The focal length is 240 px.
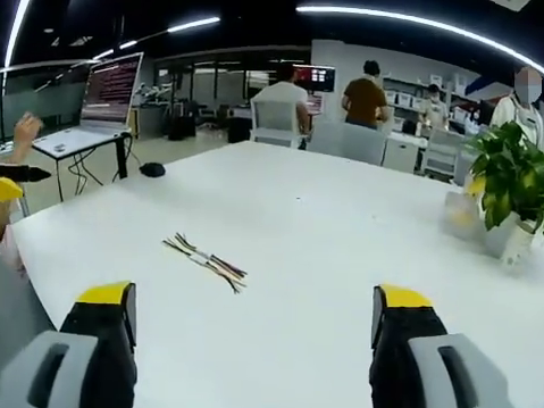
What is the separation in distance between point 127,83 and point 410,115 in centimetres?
538.2

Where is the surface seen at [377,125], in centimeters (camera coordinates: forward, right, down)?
(235.0, 117.5, -82.7)

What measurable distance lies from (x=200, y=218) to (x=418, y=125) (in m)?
5.342

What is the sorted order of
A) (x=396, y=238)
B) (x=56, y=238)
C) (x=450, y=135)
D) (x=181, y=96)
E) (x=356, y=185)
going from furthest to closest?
(x=181, y=96)
(x=450, y=135)
(x=356, y=185)
(x=396, y=238)
(x=56, y=238)

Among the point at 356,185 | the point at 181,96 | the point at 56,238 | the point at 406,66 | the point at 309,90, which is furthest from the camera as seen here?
the point at 181,96

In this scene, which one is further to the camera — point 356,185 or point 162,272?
point 356,185

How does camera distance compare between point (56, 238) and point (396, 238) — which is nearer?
point (56, 238)

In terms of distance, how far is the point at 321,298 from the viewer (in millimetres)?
327

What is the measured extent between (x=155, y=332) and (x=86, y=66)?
6.450m

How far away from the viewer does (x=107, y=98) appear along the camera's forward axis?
1.972ft

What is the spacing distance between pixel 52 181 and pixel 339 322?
346.8 cm

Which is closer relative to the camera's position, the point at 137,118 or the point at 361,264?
the point at 361,264

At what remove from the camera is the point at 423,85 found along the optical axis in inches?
157.13

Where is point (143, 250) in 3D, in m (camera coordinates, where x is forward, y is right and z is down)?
(0.371, -0.221, 0.086)

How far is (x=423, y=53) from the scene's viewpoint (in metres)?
3.766

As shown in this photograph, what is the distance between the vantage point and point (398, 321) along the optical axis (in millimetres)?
76

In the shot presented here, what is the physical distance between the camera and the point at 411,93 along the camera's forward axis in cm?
422.1

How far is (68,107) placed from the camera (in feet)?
12.170

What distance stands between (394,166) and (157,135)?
4.752 metres

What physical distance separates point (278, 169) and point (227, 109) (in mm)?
4734

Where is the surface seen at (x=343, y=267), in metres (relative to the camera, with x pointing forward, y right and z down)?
(0.393, 0.124, 0.111)

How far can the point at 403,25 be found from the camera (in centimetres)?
327.4

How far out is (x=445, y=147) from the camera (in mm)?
2275
